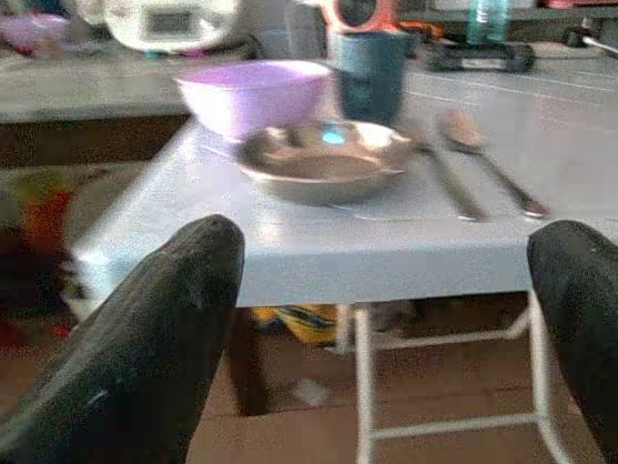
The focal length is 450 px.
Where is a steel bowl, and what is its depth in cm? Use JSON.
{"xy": [322, 162], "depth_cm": 38.3}
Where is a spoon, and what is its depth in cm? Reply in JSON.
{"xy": [459, 129], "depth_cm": 43.5}
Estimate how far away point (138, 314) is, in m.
0.064
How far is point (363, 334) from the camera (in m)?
0.774
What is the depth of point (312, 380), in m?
1.042
